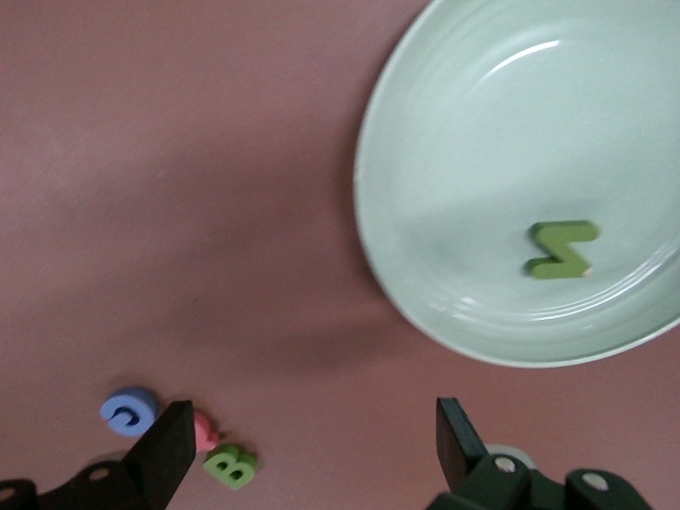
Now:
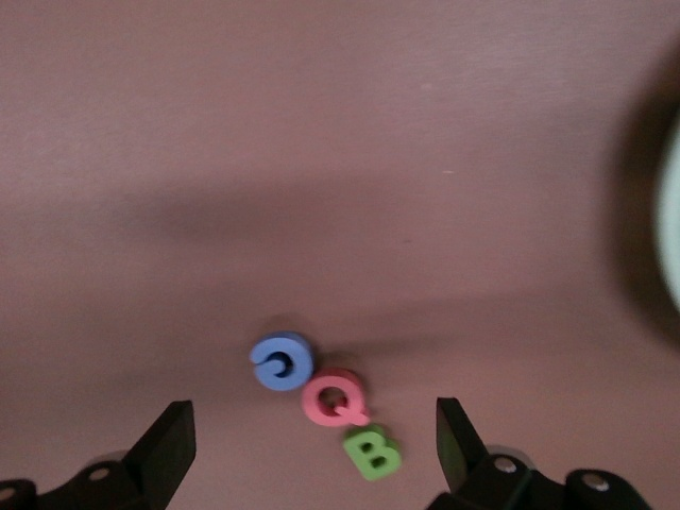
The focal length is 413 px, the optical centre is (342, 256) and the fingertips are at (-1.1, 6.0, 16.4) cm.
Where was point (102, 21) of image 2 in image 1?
out of view
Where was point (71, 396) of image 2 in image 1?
out of view
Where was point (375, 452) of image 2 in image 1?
[230, 467]
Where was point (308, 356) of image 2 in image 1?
[147, 405]
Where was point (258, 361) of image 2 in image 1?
[109, 416]
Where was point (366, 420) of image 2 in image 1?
[214, 444]
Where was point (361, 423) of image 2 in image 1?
[211, 448]
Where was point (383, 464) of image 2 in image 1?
[241, 476]
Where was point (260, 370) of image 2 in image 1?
[113, 423]
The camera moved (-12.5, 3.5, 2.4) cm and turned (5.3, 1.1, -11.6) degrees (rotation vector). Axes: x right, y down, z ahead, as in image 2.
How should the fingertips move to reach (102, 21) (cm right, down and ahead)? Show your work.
Match in image 1: out of view, so can't triangulate
Depth ≈ 18.2 cm
Right of the camera ≈ -10.7 cm
Down from the camera ≈ -10.5 cm
From the fingertips = (right, down, depth) - fingertips = (-10.7, -10.5, 18.2) - (-1.1, 6.0, 16.4) = (-9.6, -16.5, 1.8) cm
Would the fingertips close on that exact spot? no
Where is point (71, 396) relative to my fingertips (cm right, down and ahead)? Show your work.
Match in image 1: out of view, so can't triangulate
Depth ≈ 23.6 cm
Right of the camera ≈ -15.7 cm
Down from the camera ≈ 8.1 cm
From the fingertips = (right, down, depth) - fingertips = (-15.7, 8.1, 23.6) - (-1.1, 6.0, 16.4) = (-14.6, 2.1, 7.2) cm
Would the fingertips close on that exact spot? no
